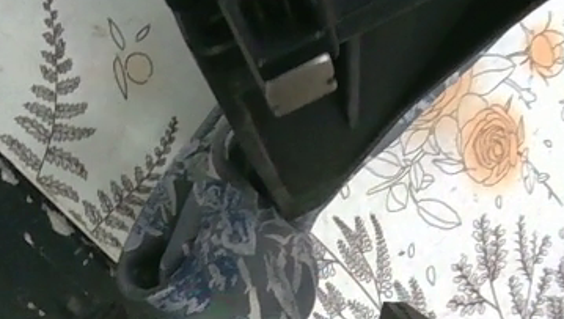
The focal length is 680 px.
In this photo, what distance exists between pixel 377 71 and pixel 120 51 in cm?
6.6

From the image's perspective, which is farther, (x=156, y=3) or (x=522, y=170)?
(x=522, y=170)

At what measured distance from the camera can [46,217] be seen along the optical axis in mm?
162

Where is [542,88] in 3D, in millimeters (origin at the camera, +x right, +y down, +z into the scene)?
(91, -24, 245)

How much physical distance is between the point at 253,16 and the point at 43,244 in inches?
4.02

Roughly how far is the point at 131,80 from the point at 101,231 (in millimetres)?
39

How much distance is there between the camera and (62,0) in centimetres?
16.1

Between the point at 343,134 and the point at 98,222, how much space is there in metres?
0.066

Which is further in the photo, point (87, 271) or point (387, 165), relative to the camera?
point (387, 165)

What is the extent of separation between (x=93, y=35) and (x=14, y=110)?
26 millimetres

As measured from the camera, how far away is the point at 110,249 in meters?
0.171

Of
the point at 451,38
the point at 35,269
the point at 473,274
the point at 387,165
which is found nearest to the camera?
the point at 451,38

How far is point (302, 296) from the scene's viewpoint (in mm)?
168

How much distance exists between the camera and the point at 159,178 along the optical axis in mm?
176

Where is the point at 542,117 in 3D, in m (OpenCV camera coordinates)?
(0.092, -0.014, 0.246)

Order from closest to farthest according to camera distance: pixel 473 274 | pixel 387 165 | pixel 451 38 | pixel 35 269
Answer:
1. pixel 451 38
2. pixel 35 269
3. pixel 387 165
4. pixel 473 274

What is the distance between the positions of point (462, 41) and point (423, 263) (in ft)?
0.342

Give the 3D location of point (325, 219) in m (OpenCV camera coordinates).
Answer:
(0.013, 0.018, 0.204)

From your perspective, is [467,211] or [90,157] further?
[467,211]

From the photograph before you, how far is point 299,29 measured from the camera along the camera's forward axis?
0.273ft

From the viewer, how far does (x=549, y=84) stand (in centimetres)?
24.6

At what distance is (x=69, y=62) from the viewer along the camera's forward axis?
0.535ft

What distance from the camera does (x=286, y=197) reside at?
0.156m
